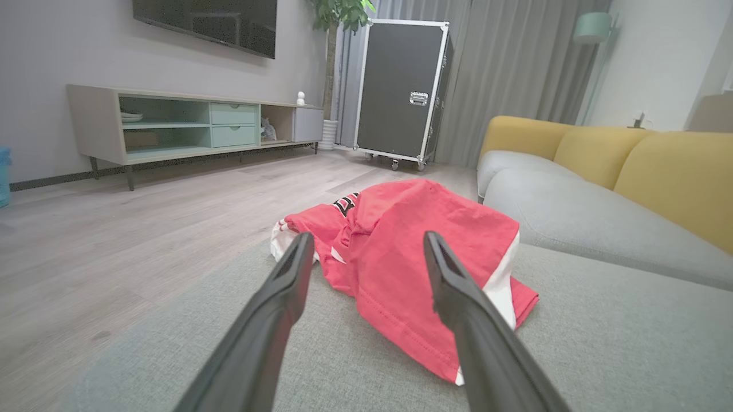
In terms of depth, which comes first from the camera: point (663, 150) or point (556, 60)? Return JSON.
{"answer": "point (663, 150)"}
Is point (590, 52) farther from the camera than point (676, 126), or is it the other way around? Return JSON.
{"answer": "point (590, 52)"}
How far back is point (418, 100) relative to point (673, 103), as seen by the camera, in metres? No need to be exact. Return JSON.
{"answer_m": 1.0}
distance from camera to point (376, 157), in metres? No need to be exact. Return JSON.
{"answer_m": 3.3}
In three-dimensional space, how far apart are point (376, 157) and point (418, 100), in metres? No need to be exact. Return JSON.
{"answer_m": 0.9}
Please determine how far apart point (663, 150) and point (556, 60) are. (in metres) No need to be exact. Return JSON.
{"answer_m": 2.5}
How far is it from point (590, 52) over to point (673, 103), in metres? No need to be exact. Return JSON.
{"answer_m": 1.8}
